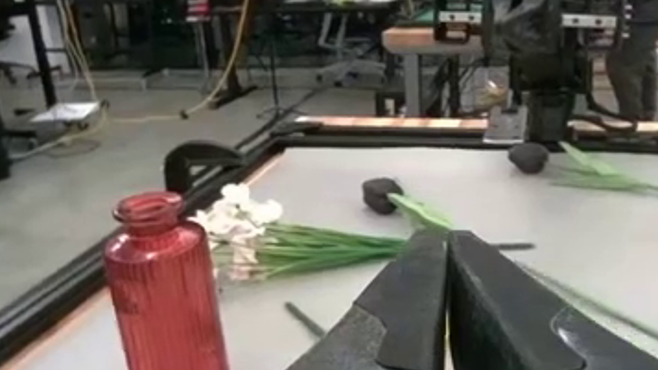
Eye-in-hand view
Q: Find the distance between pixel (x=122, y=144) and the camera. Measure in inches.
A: 158.5 in
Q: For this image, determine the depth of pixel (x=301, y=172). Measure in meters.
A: 0.734 m
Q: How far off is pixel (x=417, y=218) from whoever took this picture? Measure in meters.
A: 0.576 m
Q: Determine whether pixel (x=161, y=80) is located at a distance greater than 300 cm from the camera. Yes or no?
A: Yes
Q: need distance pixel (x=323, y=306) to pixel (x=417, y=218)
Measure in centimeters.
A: 16.1 cm
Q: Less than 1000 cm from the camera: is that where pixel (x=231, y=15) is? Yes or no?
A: Yes
